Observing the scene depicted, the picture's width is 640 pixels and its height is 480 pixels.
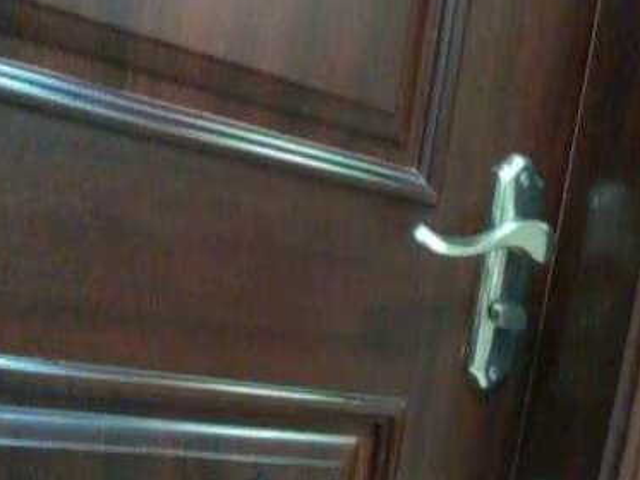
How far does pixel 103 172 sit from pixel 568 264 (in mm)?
360

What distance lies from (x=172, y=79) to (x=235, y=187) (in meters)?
0.067

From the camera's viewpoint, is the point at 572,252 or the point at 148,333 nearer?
the point at 148,333

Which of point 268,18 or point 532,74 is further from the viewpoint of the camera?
point 532,74

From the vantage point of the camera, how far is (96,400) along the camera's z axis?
39.9 centimetres

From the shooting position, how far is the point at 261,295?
0.419 m

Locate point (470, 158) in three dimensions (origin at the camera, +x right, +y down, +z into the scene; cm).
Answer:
(12.4, -5.0, 44.8)

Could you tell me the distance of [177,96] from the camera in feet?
1.287

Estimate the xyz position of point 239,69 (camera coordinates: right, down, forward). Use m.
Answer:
(-0.054, -0.087, 0.400)

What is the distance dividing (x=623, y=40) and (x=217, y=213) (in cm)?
32.9

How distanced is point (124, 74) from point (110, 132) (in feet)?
0.097

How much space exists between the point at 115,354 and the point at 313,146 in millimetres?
177

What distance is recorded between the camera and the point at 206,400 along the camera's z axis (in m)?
0.417

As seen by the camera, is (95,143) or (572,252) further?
(572,252)

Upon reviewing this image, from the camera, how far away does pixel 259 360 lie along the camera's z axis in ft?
1.390

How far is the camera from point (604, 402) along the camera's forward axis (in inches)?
15.81

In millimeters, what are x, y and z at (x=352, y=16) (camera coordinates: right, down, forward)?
(25, -121, 415)

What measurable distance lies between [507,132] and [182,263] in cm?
26.7

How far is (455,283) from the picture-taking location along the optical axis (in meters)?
0.456

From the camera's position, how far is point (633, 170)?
405mm

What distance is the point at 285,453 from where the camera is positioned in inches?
17.28
